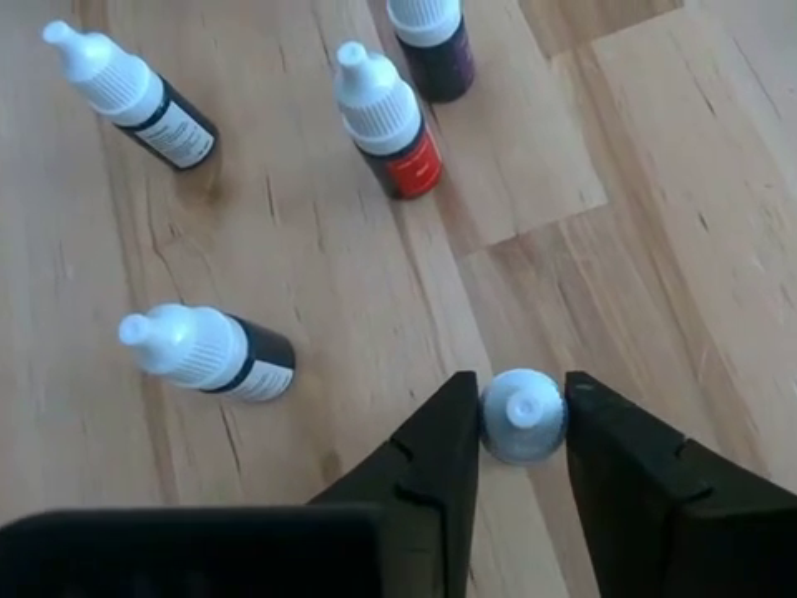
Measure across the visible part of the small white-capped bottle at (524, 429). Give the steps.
Real size ~ 1.6 cm
Opposite edges: (522, 369), (526, 463)
Size in the image = sqrt((526 - 522)**2 + (463 - 369)**2) = 94 px
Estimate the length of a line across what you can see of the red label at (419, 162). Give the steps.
Real size ~ 1.4 cm
Opposite edges: (394, 180), (437, 151)
Size in the image = sqrt((437 - 394)**2 + (180 - 151)**2) = 52 px
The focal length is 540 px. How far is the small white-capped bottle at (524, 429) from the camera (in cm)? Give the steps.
Depth = focal length * real size / size in the image = 540 * 1.6 / 94 = 9.2 cm
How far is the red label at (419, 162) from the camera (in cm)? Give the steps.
Depth = focal length * real size / size in the image = 540 * 1.4 / 52 = 14.5 cm
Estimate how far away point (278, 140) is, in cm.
16.3
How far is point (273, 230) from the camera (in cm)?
15.5
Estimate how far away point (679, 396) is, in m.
0.128
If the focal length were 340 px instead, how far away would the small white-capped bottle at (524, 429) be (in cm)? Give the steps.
Depth = focal length * real size / size in the image = 340 * 1.6 / 94 = 5.8 cm
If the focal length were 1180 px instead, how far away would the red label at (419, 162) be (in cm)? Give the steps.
Depth = focal length * real size / size in the image = 1180 * 1.4 / 52 = 31.8 cm
